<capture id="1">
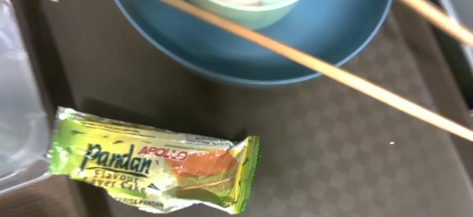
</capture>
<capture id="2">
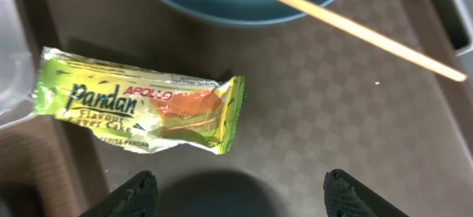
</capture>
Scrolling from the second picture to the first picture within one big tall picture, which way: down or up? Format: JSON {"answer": "up"}
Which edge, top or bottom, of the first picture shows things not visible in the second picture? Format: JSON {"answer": "top"}
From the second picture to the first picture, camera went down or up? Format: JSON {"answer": "up"}
